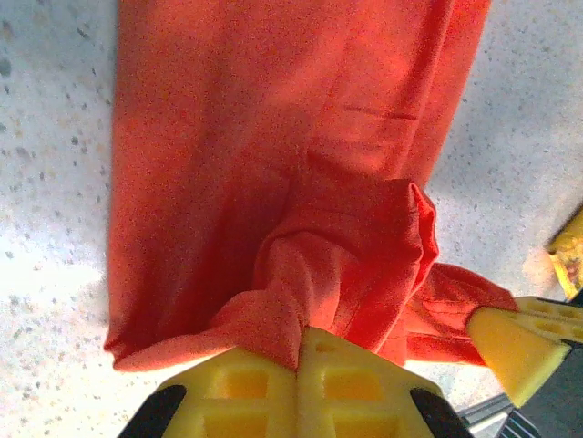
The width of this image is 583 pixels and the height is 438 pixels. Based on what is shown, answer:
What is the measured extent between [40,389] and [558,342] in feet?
0.748

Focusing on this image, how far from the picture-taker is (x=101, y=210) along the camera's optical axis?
0.147 metres

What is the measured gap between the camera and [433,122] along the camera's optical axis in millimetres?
217

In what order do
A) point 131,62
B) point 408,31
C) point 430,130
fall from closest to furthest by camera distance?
point 131,62, point 408,31, point 430,130

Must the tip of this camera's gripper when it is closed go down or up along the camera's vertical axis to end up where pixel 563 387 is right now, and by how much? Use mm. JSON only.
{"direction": "down", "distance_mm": 34}

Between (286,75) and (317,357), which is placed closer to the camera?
(317,357)

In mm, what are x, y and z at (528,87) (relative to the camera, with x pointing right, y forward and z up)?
(185, 274, 102)

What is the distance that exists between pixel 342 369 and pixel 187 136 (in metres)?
0.115

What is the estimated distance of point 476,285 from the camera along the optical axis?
0.595 ft

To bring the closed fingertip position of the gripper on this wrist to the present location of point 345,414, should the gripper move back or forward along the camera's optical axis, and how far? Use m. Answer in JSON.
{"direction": "back", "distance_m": 0.036}

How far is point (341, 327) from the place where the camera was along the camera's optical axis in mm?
132

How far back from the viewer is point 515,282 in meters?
0.418

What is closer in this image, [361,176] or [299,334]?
[299,334]

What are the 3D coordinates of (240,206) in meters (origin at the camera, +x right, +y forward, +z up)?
(-0.024, 0.172, 0.006)

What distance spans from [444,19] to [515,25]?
8.9 centimetres

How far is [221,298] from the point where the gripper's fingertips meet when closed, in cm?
9.5

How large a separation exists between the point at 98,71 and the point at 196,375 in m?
0.115

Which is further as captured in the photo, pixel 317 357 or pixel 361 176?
pixel 361 176

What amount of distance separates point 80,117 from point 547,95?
341 millimetres

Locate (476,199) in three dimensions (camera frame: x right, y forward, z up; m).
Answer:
(0.157, 0.299, 0.016)

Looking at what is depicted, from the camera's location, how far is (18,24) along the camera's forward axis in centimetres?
11.2

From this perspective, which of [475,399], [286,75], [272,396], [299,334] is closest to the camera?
[272,396]

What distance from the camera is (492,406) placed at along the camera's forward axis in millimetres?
581

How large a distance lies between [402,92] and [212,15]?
0.365 ft

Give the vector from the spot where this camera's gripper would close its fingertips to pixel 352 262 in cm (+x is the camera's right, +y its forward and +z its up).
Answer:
(2.1, 4.0, 1.8)

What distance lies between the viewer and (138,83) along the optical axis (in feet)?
0.434

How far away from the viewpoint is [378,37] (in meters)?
0.177
